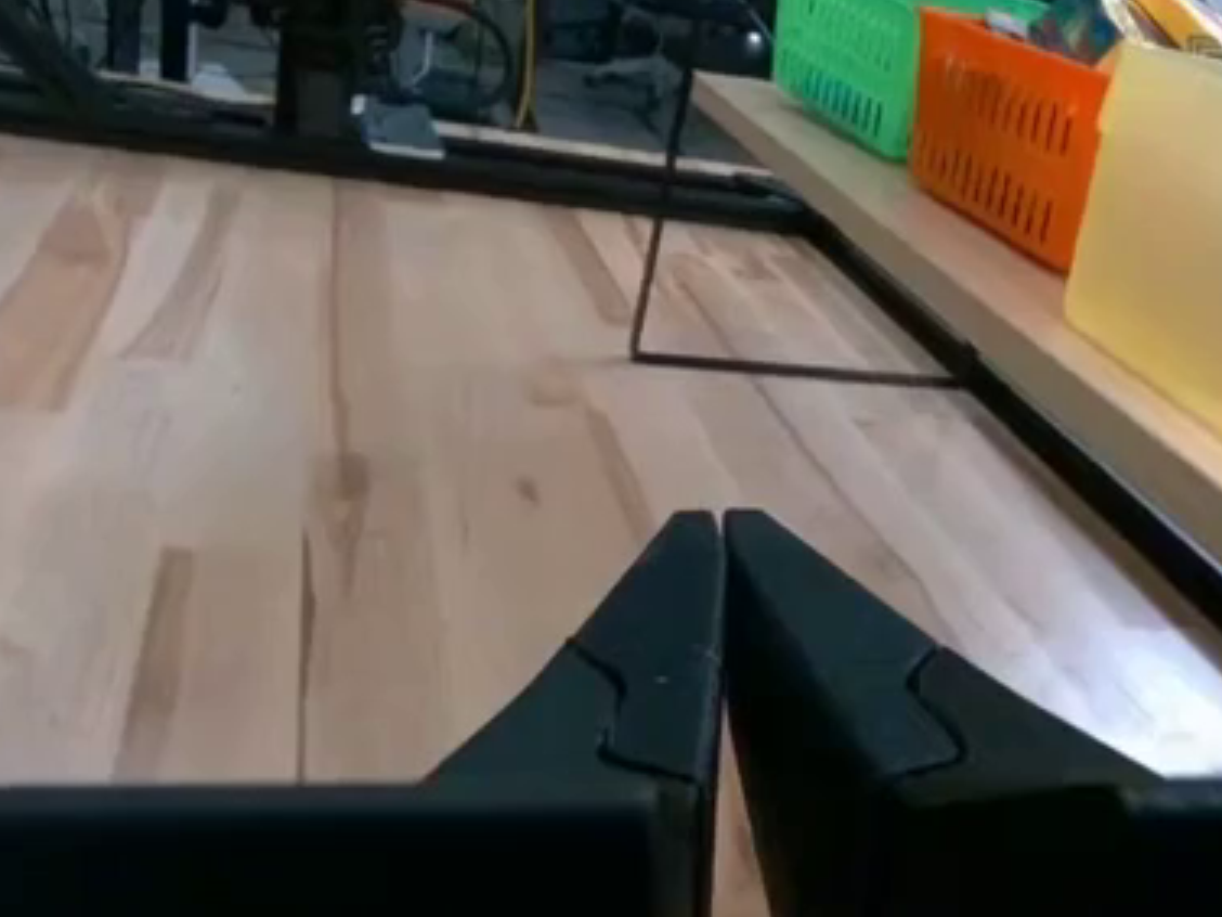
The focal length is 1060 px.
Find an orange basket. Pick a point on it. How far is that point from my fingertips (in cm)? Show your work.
Where the fingertips would meet: pixel (745, 578), depth ≈ 10.9 cm
Orange basket: pixel (1012, 102), depth ≈ 31.6 cm
Ahead = object depth - fingertip depth = 31.6 - 10.9 = 20.7 cm
Right of the fingertips ≈ 10.0 cm
Down from the fingertips ≈ -10.7 cm
Total distance = √(ahead² + right² + down²) = √(20.7² + 10.0² + (-10.7)²) = 25.4 cm
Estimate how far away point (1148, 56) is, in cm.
23.9
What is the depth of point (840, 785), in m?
0.067
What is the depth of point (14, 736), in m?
0.265
